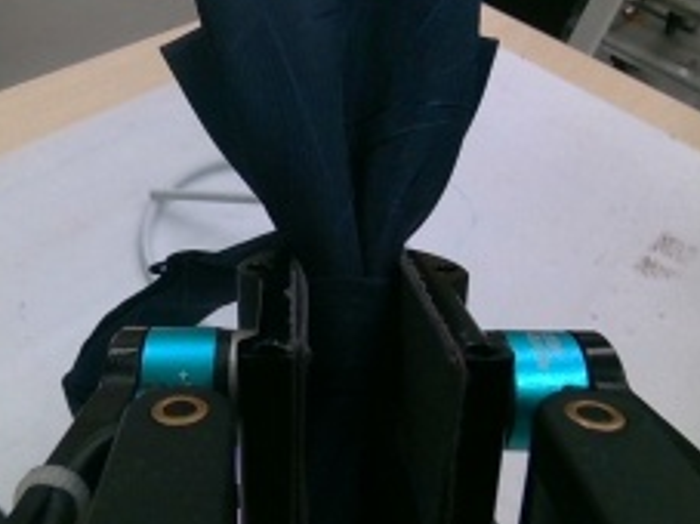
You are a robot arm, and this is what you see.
Is the camera more than 13 cm away from the surface at [316, 158]? (Y/N)
N

distance from camera to the surface at [263, 118] in centimeters? Number only.
8.2

Looking from the camera, how much further away is the surface at [547, 57] than the surface at [235, 90] in centimeters? Number only.
52.3

Depth reading at the surface at [575, 288] in centimeters? Number only.
37.3

Check: the surface at [445, 414] nearer than 20 cm to camera? (Y/N)
Y

